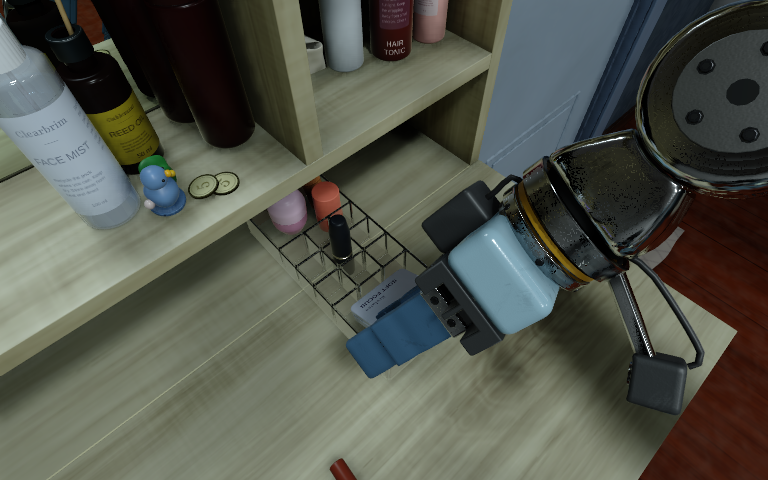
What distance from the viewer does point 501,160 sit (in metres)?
1.174

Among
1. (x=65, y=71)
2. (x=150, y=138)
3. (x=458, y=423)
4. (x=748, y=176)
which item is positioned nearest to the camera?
(x=748, y=176)

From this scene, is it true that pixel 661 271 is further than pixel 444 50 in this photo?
Yes

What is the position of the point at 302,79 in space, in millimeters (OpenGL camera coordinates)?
(-51, 100, -281)

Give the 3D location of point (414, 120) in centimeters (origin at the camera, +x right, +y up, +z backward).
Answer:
(3.8, 14.9, -56.4)

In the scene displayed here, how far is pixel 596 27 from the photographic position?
1095mm

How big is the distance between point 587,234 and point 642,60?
1.488 m

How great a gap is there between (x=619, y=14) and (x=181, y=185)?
1230 millimetres

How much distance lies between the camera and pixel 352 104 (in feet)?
1.230

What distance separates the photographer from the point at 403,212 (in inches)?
19.38

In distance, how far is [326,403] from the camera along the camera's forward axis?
1.225 ft

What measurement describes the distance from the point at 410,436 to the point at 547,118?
1092 millimetres

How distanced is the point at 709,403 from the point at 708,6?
1.317 m

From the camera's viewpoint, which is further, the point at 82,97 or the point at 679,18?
the point at 679,18

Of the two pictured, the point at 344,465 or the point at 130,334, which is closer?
the point at 344,465

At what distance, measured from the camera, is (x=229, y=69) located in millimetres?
299

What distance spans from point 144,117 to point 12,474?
290 millimetres

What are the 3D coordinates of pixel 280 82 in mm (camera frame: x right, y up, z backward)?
(-65, 99, -285)

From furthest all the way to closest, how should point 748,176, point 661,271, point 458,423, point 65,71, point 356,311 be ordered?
point 661,271, point 356,311, point 458,423, point 65,71, point 748,176

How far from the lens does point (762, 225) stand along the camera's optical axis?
1416mm

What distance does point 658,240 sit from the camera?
0.202 meters

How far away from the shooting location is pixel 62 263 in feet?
0.934

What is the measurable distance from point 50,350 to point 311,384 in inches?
9.37
